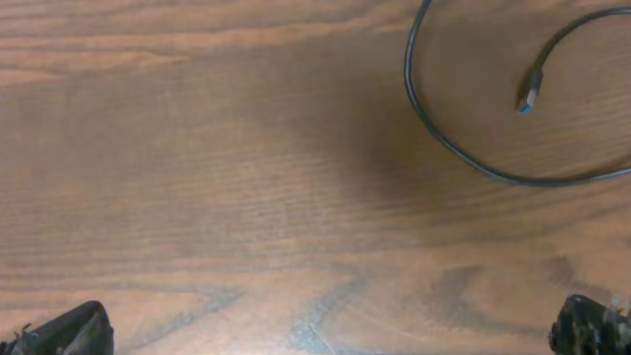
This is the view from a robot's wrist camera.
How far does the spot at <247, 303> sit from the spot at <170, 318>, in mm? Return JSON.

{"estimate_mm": 54}

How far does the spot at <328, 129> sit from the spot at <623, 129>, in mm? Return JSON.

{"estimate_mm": 206}

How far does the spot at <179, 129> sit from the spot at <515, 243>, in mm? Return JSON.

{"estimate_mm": 253}

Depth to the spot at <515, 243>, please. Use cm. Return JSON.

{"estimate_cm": 29.0}

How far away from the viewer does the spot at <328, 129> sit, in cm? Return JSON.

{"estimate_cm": 32.5}

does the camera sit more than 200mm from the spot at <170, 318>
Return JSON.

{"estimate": true}

